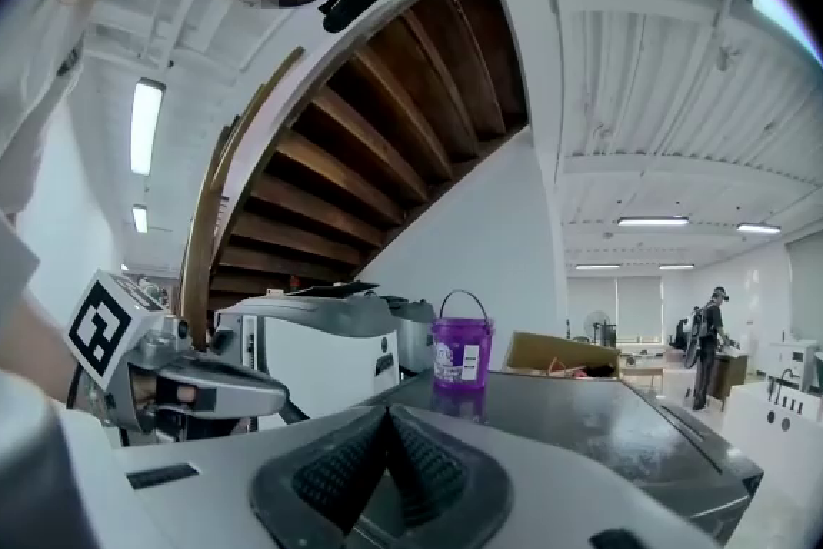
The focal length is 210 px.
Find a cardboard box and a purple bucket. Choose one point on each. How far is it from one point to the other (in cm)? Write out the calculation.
Cardboard box: at (530, 353), depth ~ 93.7 cm
Purple bucket: at (460, 339), depth ~ 48.4 cm
Difference across the image ~ 53.9 cm
Depth difference = 93.7 - 48.4 = 45.3 cm
Distance = sqrt(difference across the image**2 + depth difference**2) = sqrt(53.9**2 + 45.3**2) = 70.4 cm
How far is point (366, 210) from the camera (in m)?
1.58
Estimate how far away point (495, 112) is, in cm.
113.0
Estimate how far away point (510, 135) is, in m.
1.32
